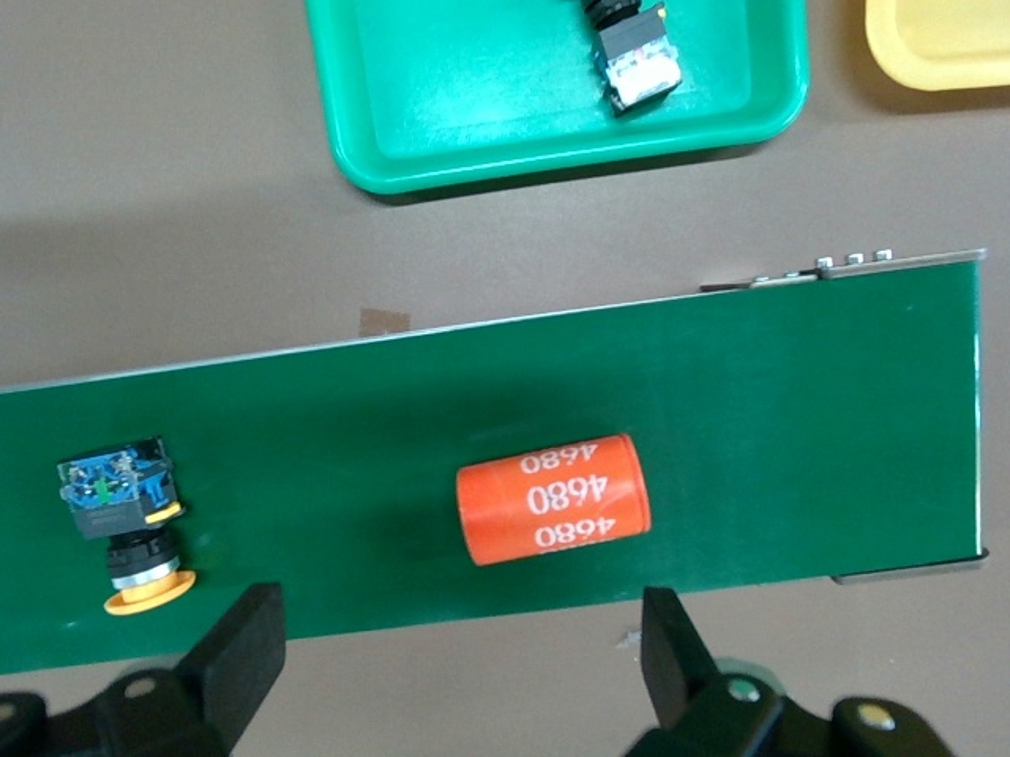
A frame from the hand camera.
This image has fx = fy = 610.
Query: Does the orange cylinder measure wider than 60 mm across? Answer yes or no.
Result: No
Query: What is the longest dimension of the orange cylinder? In millimeters, please.
Result: 76 mm
Query: what is distance of the green belt to the camera
In millimeters, please.
Result: 295 mm
